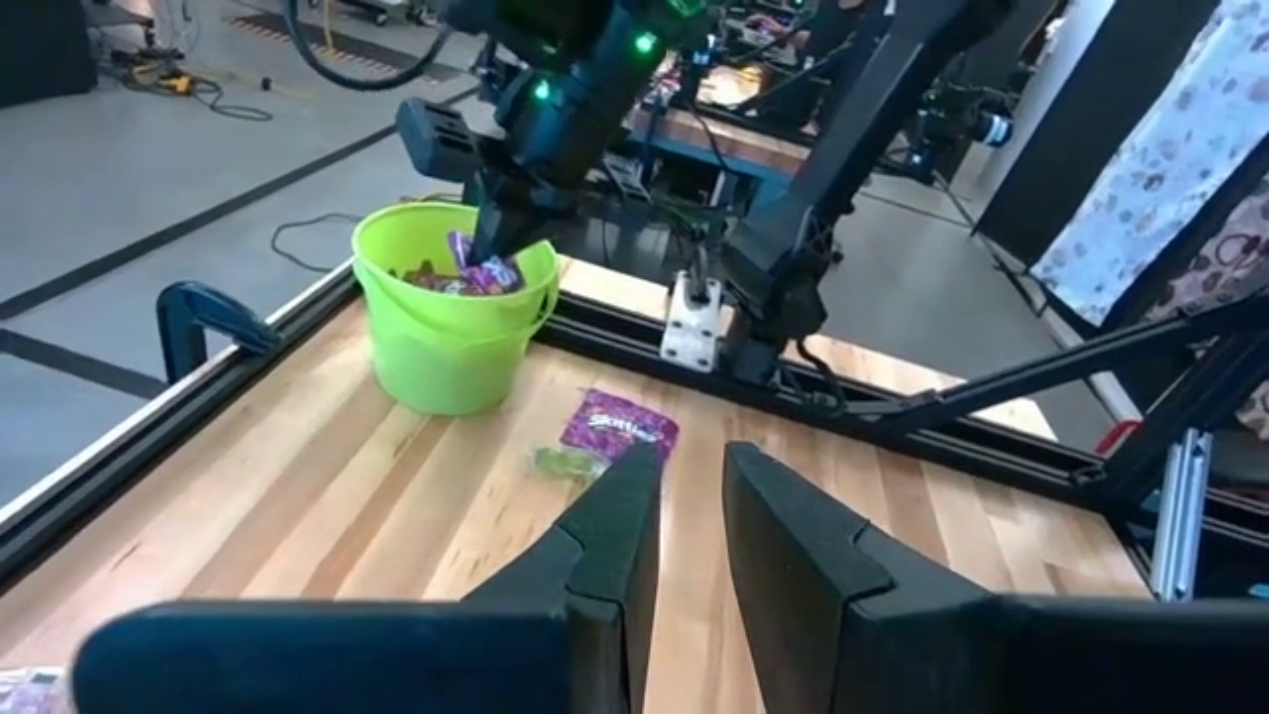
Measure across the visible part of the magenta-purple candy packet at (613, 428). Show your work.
Actual size ~ 8.4 cm
Edge pixels: (574, 414), (671, 449)
Size in pixels = sqrt((671 - 574)**2 + (449 - 414)**2) = 103 px
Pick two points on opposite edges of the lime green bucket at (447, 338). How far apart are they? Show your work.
Actual size ~ 12.6 cm
Edge pixels: (367, 309), (550, 309)
Size in pixels = 550 - 367 = 183 px
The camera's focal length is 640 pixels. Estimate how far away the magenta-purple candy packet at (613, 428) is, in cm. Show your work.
Depth = focal length * actual size / size in pixels = 640 * 8.4 / 103 = 52.2 cm
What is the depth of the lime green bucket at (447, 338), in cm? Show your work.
Depth = focal length * actual size / size in pixels = 640 * 12.6 / 183 = 44.1 cm
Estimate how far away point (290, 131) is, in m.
3.14
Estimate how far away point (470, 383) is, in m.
0.47
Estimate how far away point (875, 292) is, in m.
3.28
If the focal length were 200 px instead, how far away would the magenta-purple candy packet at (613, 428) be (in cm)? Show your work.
Depth = focal length * actual size / size in pixels = 200 * 8.4 / 103 = 16.3 cm
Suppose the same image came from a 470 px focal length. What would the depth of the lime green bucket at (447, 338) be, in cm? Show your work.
Depth = focal length * actual size / size in pixels = 470 * 12.6 / 183 = 32.4 cm
